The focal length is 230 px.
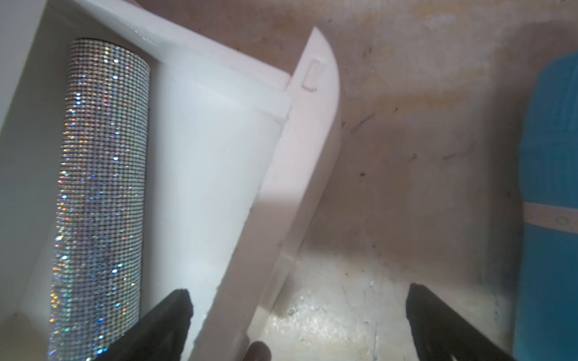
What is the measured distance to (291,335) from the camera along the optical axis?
144 mm

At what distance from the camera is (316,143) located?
7.5 cm

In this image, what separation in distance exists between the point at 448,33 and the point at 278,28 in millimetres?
105

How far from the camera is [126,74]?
0.14 meters

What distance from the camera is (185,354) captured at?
0.15m

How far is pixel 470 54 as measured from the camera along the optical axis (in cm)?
12.6

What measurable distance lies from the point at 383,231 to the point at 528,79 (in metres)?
0.11

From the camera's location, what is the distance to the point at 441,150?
5.03 inches

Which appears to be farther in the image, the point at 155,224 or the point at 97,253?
the point at 155,224

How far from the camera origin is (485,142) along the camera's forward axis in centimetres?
12.3

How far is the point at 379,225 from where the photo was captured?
0.13 metres

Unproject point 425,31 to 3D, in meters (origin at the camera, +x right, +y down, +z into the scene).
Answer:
(0.082, -0.083, 0.132)

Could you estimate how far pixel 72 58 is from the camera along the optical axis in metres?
0.13

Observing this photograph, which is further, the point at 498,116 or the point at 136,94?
the point at 136,94

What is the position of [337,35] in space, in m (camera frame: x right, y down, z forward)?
(0.031, -0.087, 0.144)

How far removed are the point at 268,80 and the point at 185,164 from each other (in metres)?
0.10

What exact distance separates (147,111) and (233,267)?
12.9 cm

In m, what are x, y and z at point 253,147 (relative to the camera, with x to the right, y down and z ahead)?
(-0.023, -0.020, 0.150)

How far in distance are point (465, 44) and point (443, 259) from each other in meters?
0.12

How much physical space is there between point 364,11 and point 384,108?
0.06 meters
